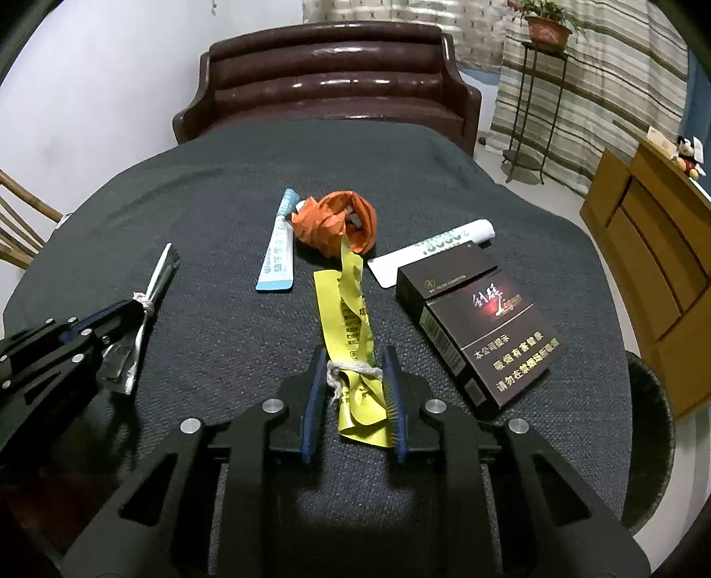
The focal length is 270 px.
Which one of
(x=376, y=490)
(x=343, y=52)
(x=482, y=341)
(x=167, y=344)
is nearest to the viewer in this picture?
(x=376, y=490)

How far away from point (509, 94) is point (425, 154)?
1805 millimetres

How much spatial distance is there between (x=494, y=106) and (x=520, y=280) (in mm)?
2120

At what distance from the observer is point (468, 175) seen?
303mm

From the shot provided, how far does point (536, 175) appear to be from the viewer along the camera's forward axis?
4.643ft

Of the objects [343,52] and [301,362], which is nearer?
[301,362]

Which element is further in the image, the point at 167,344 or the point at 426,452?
the point at 167,344

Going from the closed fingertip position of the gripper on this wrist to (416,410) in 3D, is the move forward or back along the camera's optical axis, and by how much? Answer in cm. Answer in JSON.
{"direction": "back", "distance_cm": 5.3}

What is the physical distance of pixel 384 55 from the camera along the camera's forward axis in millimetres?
1353

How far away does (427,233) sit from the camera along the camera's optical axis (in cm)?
18.9

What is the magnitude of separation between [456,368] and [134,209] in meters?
0.380

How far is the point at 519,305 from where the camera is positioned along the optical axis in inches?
4.75

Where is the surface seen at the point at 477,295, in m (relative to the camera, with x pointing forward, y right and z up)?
(0.127, 0.060, -0.003)

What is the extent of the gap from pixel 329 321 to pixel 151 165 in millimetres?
519

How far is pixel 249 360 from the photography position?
13.0 cm

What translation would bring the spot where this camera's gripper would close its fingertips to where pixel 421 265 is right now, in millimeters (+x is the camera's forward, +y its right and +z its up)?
(10, 33, 48)

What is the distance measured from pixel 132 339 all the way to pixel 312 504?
138mm

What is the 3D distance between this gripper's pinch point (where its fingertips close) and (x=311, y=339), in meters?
0.027

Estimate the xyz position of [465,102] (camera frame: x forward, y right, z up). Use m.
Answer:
(1.199, 0.620, 1.050)

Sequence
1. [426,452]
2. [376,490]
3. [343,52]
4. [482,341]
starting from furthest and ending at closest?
[343,52]
[482,341]
[376,490]
[426,452]

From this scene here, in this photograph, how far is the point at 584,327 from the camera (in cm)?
13.0

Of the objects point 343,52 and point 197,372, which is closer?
point 197,372

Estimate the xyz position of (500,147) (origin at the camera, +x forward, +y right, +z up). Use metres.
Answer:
(1.609, 1.050, 1.026)

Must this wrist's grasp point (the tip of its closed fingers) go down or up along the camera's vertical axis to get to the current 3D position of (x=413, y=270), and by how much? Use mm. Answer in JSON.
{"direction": "up", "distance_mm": 46}

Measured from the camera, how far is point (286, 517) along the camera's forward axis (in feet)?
0.265

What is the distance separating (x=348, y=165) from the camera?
11.58 inches

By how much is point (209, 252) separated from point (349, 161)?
0.199 metres
